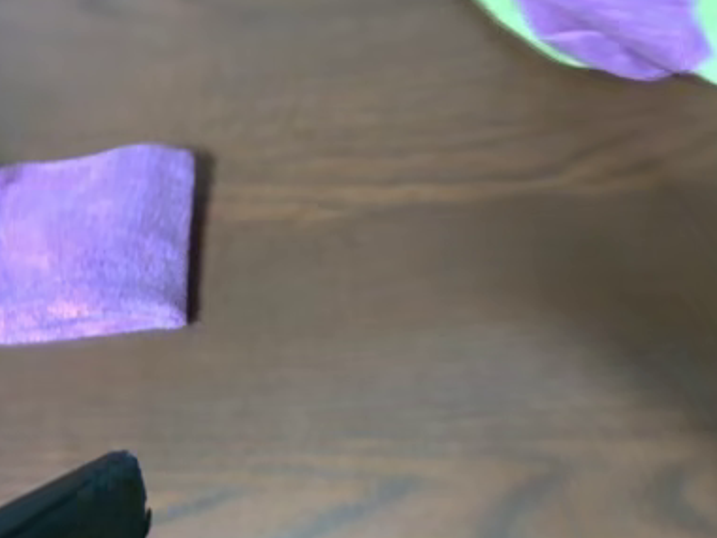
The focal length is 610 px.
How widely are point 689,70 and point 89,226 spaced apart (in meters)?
0.41

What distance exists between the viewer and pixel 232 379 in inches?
15.61

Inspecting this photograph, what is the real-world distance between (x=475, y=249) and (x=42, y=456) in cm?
30.2

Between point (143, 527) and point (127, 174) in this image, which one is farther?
point (127, 174)

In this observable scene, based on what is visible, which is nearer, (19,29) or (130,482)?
(130,482)

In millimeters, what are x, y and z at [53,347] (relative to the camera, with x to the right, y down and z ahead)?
(-202, 53, 433)

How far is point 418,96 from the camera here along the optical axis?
465mm

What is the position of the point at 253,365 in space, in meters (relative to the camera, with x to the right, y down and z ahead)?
(-0.065, 0.062, 0.398)

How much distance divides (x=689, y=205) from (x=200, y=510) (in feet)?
1.19

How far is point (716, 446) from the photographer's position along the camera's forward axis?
1.046ft

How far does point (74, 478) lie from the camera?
8.5 cm

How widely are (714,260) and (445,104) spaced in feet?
0.72

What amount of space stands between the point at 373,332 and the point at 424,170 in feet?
0.41

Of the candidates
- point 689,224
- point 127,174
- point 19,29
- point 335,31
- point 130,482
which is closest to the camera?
point 130,482

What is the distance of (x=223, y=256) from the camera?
0.44m

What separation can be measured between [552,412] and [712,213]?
0.567 ft

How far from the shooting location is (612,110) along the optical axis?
1.398 ft

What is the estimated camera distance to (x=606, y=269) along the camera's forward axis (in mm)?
376

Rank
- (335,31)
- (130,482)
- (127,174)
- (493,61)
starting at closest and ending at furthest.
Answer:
(130,482) < (127,174) < (493,61) < (335,31)

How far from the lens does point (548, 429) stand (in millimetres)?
343

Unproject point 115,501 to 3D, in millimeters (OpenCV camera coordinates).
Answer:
(-35, 34, 92)

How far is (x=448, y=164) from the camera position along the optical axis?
0.43 metres
